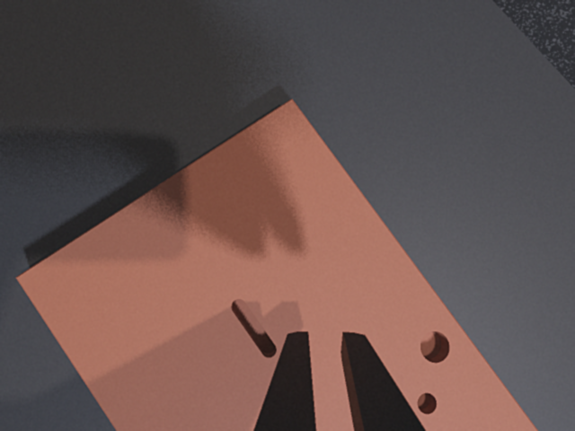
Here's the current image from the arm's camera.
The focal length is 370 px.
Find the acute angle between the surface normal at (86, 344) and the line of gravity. About 0 deg.
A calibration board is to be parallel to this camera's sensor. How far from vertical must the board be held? About 80 deg.
